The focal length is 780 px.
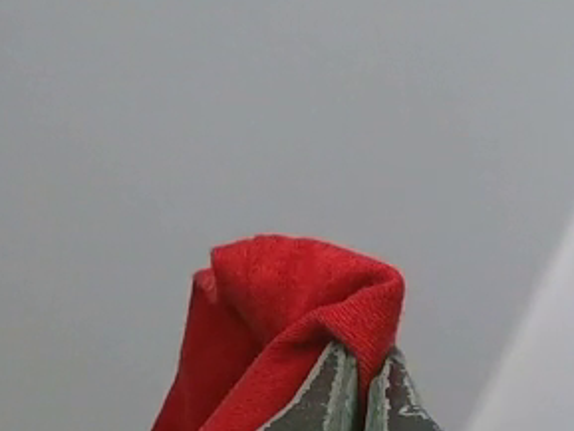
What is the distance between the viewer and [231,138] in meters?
0.643

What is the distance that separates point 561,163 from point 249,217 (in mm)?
413

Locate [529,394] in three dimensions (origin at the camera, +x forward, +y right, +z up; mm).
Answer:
(960, 312, -230)

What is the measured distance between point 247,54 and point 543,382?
587mm

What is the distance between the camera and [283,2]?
618 millimetres

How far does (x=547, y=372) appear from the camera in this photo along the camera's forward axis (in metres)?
0.946

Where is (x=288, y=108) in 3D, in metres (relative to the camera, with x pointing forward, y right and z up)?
(0.660, 0.004, 0.088)

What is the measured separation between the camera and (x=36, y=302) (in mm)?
613

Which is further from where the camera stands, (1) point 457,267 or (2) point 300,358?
(1) point 457,267

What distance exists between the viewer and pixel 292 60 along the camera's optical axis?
0.643 metres

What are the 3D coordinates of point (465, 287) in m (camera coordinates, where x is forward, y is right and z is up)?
(0.889, 0.209, -0.083)

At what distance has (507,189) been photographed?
0.857 metres

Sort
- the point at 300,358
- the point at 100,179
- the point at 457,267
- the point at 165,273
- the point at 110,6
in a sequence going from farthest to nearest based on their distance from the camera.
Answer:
1. the point at 457,267
2. the point at 165,273
3. the point at 100,179
4. the point at 110,6
5. the point at 300,358

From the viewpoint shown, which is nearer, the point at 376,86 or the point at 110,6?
the point at 110,6

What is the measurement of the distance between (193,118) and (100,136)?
7.2 centimetres

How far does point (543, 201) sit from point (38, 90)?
0.589 m

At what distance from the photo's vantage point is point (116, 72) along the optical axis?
0.572 metres

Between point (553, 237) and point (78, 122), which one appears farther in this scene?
point (553, 237)

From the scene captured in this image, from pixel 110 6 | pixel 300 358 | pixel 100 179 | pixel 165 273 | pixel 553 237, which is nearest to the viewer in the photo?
pixel 300 358

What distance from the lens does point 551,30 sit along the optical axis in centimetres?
78.8

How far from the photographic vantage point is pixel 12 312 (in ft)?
1.986

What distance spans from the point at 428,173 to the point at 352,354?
664 mm

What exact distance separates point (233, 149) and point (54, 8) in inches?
6.90
